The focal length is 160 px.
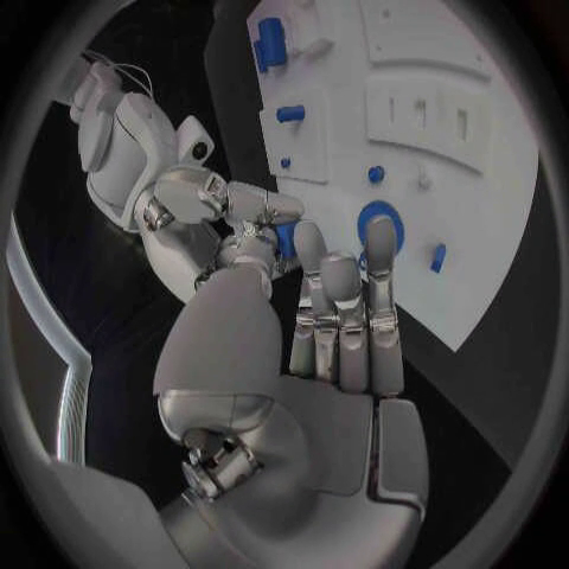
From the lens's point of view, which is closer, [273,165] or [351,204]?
[351,204]

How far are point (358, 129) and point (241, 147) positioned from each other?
14.19 inches

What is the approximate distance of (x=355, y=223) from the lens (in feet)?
0.676

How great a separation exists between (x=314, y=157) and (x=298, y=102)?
0.217ft

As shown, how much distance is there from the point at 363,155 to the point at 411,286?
138 millimetres

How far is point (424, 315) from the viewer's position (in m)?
0.162

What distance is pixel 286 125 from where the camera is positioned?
7.79 inches

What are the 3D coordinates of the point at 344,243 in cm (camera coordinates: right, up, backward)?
(8.9, 5.1, -24.1)

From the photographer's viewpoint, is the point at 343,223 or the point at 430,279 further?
the point at 343,223

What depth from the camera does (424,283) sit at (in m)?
0.149

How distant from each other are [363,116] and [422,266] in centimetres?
14.4

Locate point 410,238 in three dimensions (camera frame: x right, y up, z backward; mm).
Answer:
(136, 40, -146)

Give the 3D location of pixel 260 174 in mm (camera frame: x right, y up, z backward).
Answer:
(-69, 220, -370)

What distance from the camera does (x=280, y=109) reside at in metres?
0.150

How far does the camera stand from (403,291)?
0.180 metres

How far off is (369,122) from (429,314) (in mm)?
191

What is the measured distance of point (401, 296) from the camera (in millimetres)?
187

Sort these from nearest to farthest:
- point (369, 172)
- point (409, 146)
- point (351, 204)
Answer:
point (409, 146) < point (369, 172) < point (351, 204)

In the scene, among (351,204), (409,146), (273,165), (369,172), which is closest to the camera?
(409,146)

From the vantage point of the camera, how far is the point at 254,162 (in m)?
0.364

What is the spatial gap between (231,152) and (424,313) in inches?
23.04

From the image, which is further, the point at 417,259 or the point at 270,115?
the point at 270,115

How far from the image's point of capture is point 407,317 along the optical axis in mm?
193
